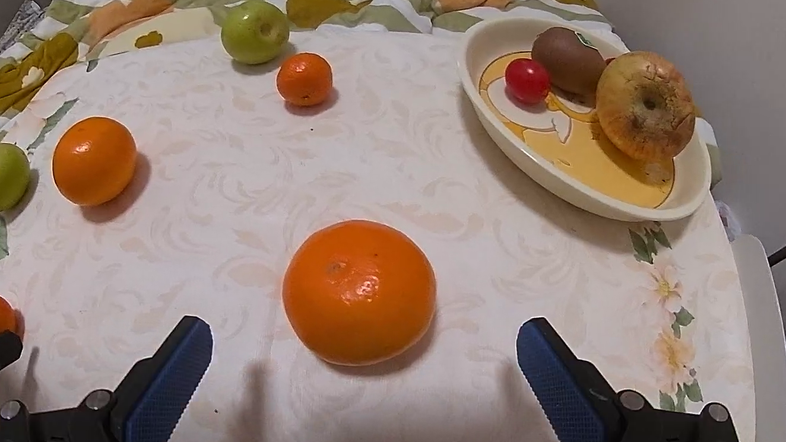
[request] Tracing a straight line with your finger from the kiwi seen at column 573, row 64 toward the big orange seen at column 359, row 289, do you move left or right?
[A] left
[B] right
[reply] A
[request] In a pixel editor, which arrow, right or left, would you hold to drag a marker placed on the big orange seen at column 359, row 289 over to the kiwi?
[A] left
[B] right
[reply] B
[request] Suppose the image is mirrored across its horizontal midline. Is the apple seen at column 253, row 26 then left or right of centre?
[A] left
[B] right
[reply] A
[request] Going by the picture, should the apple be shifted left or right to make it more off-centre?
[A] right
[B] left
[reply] B
